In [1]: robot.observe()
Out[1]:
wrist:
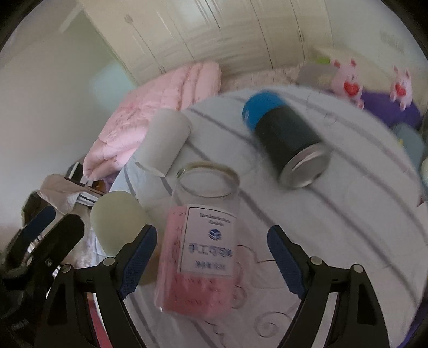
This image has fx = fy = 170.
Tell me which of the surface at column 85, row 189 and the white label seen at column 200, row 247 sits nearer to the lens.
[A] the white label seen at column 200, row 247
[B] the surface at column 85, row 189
A
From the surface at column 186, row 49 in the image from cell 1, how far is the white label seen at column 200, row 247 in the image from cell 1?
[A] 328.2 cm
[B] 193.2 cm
B
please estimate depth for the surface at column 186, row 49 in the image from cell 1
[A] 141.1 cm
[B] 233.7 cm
A
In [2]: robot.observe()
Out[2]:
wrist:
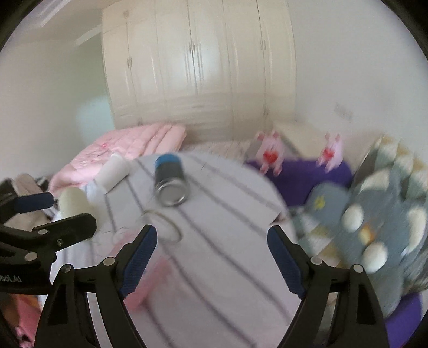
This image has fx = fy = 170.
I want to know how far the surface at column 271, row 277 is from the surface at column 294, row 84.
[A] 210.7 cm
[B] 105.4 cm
A
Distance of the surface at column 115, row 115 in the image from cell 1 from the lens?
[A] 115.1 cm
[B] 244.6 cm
A
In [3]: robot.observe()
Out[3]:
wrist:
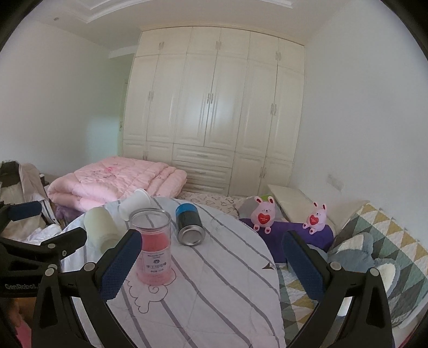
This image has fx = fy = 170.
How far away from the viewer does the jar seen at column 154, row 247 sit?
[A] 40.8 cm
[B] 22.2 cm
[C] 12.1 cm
B
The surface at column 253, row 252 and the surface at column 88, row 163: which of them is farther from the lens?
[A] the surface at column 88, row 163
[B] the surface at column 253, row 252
A
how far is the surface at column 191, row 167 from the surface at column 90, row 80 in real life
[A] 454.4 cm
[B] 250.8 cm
B
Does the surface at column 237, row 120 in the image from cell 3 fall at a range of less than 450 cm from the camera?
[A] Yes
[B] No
A
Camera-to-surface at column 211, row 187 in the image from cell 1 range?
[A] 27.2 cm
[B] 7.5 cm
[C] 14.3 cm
C
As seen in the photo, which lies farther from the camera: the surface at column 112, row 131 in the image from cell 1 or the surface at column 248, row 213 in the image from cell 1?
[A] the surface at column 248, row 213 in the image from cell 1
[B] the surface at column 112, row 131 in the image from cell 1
B
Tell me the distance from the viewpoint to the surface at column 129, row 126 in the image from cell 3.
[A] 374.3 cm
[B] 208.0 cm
B
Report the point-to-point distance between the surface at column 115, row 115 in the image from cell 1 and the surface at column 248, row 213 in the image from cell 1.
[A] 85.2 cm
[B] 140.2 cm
B
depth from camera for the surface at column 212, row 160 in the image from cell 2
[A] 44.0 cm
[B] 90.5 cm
A
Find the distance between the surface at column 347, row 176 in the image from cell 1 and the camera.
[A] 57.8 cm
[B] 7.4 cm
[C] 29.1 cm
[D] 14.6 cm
D
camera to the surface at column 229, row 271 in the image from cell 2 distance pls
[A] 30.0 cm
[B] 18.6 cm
B
